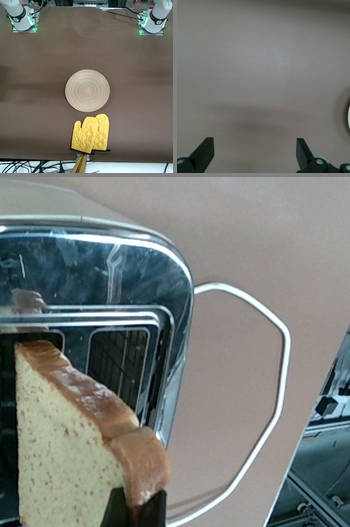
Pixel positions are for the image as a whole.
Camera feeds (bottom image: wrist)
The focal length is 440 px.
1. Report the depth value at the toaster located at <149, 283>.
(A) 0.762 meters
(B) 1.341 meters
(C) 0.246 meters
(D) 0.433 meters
C
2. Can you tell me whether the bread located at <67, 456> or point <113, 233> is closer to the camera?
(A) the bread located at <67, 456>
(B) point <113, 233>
A
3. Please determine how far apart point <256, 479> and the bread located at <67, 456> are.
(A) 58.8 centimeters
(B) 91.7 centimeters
A
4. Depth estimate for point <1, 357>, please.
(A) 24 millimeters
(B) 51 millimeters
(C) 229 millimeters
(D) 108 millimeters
C
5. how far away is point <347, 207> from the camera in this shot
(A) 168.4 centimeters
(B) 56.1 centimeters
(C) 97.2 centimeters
B
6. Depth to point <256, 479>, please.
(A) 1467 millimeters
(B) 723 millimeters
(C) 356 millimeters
B
